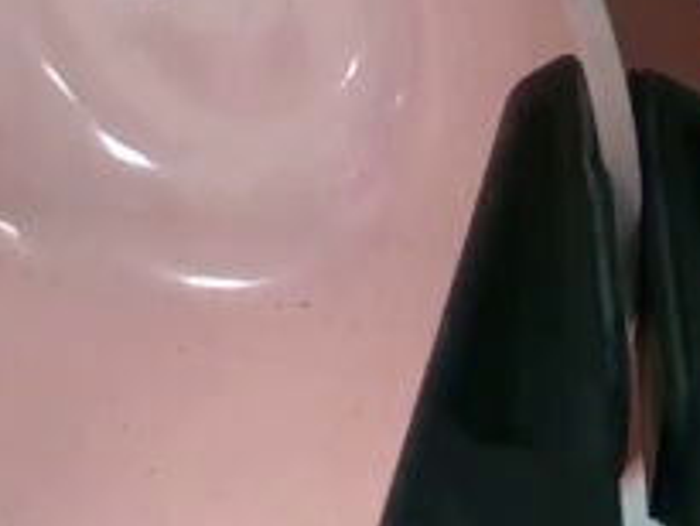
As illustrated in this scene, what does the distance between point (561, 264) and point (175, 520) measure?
0.296 ft

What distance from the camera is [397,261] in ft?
0.532

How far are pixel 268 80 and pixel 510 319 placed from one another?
8.8 centimetres

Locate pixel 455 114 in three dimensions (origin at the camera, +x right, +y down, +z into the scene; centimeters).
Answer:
(1.4, -2.0, 14.7)

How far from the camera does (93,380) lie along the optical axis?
0.182 meters

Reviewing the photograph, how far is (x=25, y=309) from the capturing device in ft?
0.615

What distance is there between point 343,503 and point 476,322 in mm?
72

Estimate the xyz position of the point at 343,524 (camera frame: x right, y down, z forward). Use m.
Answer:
(0.000, 0.034, 0.154)

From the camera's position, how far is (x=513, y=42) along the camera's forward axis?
13.2cm

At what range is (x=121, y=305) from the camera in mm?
187

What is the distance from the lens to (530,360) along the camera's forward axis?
87mm

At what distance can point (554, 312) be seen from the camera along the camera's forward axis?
9.1cm

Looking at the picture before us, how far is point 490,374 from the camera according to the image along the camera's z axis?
8.7 centimetres

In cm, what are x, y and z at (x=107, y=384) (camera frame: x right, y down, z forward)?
(-3.5, 1.8, 18.1)

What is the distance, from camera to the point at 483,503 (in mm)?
77
